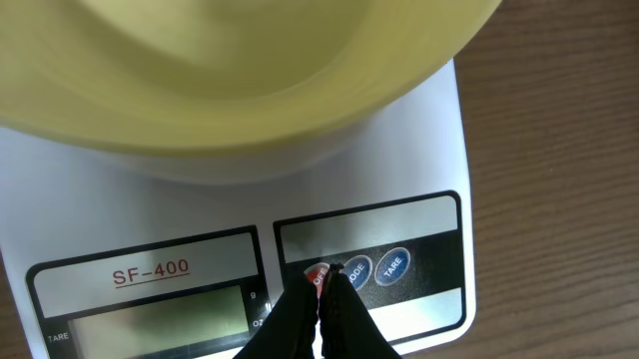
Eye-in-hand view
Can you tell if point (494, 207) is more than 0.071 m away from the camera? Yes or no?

Yes

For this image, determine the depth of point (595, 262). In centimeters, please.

15.5 cm

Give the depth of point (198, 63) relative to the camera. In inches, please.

3.8 in

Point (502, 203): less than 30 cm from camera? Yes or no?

Yes

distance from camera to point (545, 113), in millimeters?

149 mm

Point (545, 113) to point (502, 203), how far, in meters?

0.047 m

